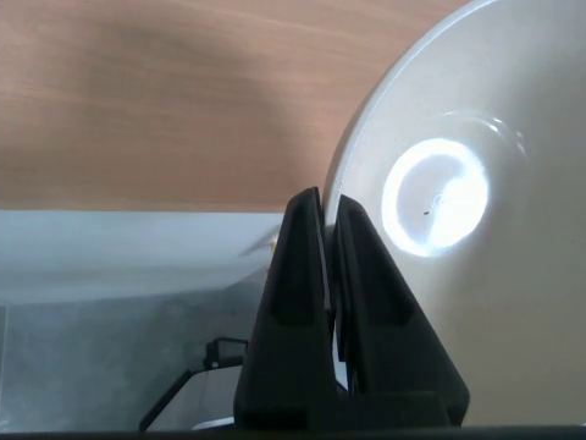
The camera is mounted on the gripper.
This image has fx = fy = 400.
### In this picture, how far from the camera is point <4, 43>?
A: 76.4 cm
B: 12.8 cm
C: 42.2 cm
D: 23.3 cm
D: 23.3 cm

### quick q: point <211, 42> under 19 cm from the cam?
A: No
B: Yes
A: No

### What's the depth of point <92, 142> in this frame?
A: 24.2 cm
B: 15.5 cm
A: 24.2 cm

